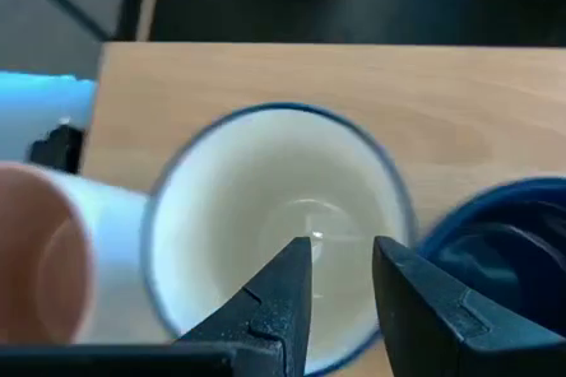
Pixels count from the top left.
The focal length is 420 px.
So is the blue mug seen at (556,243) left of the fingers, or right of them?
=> I'm going with right.
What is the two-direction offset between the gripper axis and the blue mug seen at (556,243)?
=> You'd move 0.102 m right and 0.033 m down.
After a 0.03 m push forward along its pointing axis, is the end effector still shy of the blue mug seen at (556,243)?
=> yes
